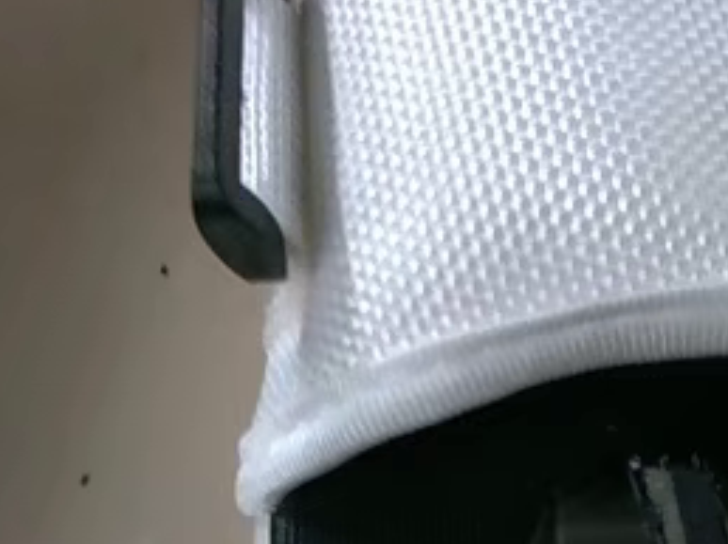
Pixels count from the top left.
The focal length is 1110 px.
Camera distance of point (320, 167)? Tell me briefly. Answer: I'd say 3.8 in.
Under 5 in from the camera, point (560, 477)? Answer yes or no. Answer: yes
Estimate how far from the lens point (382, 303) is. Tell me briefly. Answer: It's 3.5 in away.
